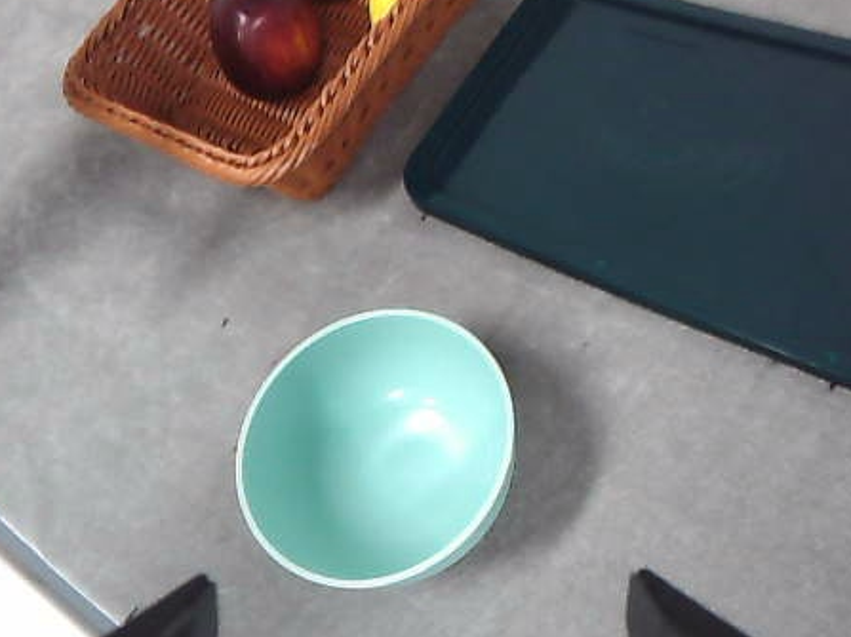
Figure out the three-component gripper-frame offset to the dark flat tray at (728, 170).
right 0.145m, up 0.024m, forward 0.310m

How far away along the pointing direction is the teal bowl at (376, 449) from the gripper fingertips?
0.264m

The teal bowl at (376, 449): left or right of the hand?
left

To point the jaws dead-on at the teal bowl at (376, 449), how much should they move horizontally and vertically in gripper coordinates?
left 0.021m, down 0.099m

